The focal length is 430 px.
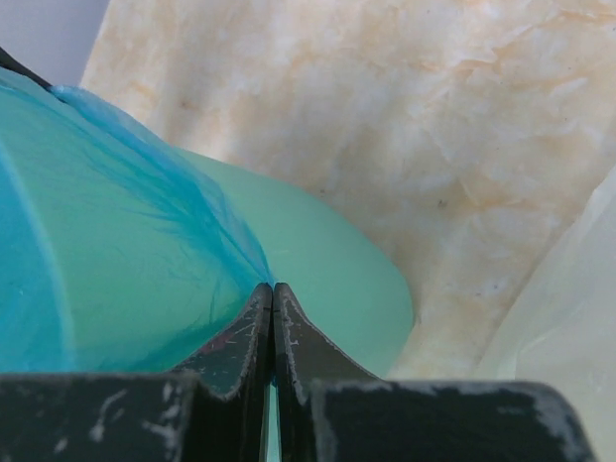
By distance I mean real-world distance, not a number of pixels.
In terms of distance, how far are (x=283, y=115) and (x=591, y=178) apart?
245 millimetres

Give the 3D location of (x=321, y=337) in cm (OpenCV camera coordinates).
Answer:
(0.3, 2.4, 9.6)

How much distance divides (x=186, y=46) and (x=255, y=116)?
0.478 feet

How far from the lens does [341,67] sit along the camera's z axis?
1.191 ft

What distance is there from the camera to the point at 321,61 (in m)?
0.37

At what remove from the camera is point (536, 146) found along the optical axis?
27.9 cm

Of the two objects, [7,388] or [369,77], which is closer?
[7,388]

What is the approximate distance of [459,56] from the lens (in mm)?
310

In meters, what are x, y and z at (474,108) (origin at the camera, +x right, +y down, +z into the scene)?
(0.115, -0.085, 0.302)

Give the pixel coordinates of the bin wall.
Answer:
(330,270)

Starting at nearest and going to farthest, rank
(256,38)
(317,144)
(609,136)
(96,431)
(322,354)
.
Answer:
(96,431) → (322,354) → (609,136) → (317,144) → (256,38)

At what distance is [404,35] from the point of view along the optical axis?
0.33 meters

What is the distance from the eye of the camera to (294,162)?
0.38 m

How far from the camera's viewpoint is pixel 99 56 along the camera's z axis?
58.4 cm

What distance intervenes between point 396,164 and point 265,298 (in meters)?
0.23

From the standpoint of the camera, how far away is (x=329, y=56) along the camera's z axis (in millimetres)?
371

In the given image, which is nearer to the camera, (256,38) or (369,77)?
(369,77)

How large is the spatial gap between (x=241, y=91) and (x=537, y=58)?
10.20 inches
